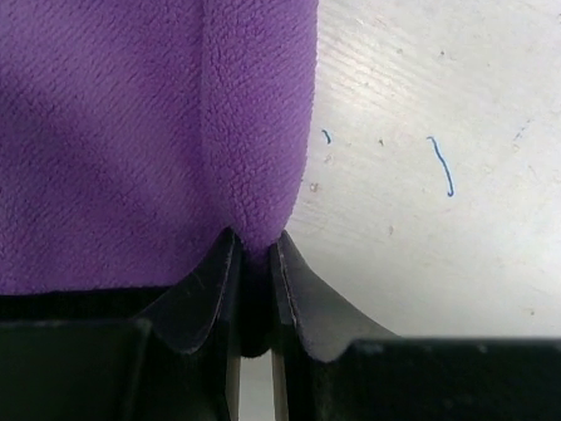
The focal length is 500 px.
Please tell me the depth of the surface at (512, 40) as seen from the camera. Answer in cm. 17.2 centimeters.
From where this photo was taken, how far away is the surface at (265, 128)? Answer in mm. 127 millimeters.
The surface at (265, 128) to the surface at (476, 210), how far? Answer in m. 0.098 meters.
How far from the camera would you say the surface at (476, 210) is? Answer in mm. 185 millimeters.
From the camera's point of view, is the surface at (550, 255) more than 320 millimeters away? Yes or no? No.
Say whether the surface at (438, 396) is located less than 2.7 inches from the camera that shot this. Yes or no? Yes.
